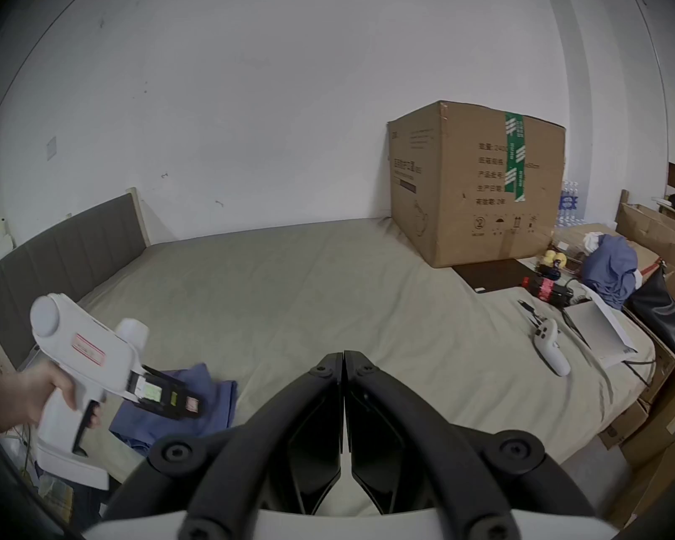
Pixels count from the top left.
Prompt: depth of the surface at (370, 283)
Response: 66.2 centimeters.

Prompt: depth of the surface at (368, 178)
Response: 115.0 centimeters.

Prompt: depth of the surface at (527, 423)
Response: 24.3 centimeters.

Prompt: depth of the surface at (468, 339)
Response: 43.1 centimeters.

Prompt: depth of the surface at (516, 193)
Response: 58.5 centimeters.

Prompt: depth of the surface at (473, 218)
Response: 63.0 centimeters.

